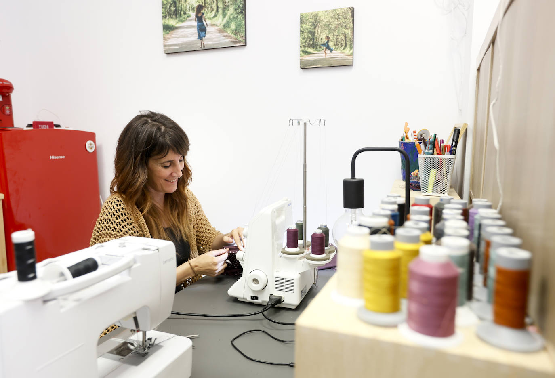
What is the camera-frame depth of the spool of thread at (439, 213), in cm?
71.8
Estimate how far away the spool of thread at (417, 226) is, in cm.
54.7
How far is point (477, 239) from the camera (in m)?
0.531
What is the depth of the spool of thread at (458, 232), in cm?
51.1
